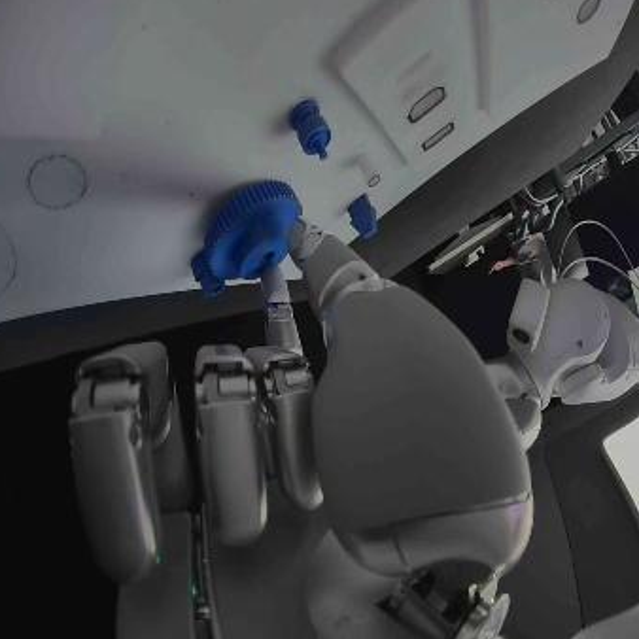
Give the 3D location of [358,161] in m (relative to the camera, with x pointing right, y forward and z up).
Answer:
(0.024, 0.147, 0.080)

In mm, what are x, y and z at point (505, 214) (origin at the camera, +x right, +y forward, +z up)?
(1132, 1243, 520)

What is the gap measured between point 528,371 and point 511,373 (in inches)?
0.68

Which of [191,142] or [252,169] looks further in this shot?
[252,169]

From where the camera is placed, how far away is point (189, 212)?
118 mm

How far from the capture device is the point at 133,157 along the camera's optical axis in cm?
7.3

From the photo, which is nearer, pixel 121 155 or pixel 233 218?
pixel 121 155

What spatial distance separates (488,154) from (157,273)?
0.326 metres

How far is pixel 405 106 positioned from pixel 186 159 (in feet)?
0.345

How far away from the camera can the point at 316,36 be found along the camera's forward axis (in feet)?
0.224

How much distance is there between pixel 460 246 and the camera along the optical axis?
1.426m

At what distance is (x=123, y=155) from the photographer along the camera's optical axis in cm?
7.0

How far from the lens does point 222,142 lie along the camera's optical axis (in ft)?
0.303

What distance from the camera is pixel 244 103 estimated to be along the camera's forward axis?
3.21 inches

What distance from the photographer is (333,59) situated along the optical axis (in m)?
0.079

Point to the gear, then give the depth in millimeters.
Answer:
(248,229), 134 millimeters

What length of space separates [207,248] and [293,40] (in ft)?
0.323

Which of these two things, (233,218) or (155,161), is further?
(233,218)
